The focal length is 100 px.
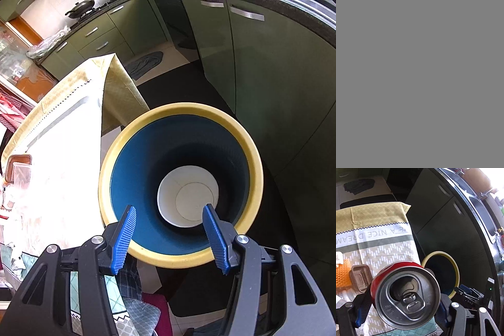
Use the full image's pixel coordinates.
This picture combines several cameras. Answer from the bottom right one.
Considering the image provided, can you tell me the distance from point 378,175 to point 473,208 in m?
1.612

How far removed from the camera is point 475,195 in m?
0.783

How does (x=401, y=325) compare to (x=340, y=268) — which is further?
(x=340, y=268)

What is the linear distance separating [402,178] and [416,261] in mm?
1082

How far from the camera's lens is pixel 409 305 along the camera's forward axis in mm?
82

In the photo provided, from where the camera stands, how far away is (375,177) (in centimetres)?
126.8

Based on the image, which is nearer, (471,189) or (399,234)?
(399,234)

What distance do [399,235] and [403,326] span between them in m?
0.302

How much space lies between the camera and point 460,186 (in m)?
0.723

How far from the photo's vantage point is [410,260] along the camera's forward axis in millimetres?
333

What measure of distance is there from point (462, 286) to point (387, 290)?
1.282 feet

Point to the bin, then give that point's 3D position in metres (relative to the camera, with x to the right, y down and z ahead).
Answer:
[456,267], at (0.190, 0.076, 0.492)

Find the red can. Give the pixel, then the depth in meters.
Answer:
(408,295), 0.083 meters

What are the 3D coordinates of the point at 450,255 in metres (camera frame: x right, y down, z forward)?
(0.256, 0.022, 0.815)

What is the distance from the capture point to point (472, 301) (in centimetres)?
26.9

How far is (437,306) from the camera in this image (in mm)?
85

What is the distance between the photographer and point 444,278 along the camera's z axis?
0.547 m

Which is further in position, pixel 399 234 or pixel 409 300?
pixel 399 234

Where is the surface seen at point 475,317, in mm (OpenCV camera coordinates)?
(53, 55, 67)
